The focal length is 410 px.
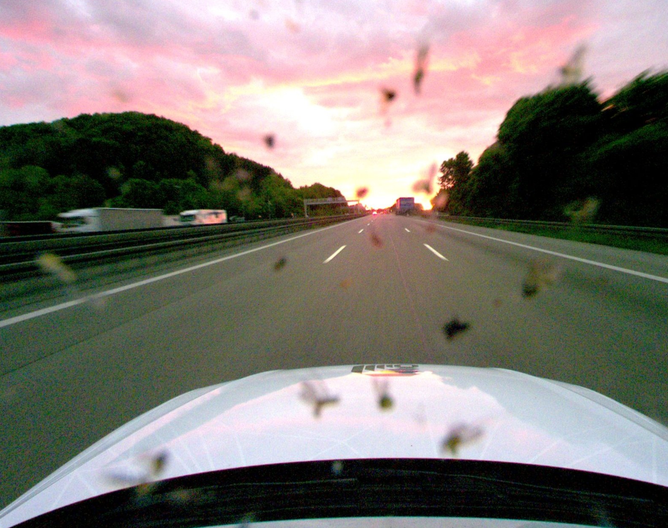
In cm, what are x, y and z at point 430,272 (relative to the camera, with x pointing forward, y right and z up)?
(1050, 253, -20)

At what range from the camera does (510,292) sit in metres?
7.49

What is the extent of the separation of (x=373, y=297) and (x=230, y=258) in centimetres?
985

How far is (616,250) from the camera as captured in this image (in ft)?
43.3

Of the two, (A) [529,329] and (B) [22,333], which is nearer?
(A) [529,329]

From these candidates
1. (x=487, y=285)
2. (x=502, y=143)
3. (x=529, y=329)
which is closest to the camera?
(x=529, y=329)

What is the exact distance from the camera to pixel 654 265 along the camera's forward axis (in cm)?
971

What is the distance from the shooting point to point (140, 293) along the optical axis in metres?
9.48

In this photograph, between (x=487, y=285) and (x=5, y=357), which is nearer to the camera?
(x=5, y=357)

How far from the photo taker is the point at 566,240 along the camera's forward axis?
59.1 feet

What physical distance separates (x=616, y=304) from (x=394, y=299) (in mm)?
3617

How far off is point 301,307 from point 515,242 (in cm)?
1413

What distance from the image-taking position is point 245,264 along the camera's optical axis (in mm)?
13934

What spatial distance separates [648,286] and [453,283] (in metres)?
3.69

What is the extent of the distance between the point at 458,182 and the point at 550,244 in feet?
178

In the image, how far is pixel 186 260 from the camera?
1621cm

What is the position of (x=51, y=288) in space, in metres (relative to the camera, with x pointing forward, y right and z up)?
(10.26, -6.29, -0.46)

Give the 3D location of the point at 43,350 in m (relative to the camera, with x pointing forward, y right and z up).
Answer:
(5.57, -3.45, -0.98)

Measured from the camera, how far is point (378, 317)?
20.7 ft

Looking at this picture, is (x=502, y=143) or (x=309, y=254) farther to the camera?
(x=502, y=143)

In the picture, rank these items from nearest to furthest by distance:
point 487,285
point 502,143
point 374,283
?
1. point 487,285
2. point 374,283
3. point 502,143

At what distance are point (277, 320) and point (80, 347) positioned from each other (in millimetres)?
2397

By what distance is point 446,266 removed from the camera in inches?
447
